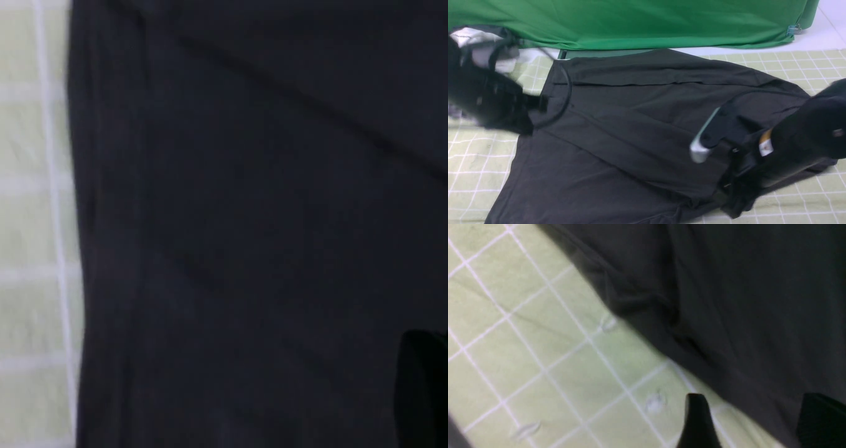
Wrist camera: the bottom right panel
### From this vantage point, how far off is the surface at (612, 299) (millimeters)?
About 203 mm.

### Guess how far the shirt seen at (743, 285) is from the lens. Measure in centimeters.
Looks like 20.9 cm.

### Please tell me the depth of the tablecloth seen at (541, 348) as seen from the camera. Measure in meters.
Estimated at 0.207 m.

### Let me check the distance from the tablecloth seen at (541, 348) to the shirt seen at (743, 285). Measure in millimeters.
Roughly 156 mm in a straight line.

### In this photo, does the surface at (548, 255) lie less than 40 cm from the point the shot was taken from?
Yes

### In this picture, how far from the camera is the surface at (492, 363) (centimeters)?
Somewhere near 20.6 cm.

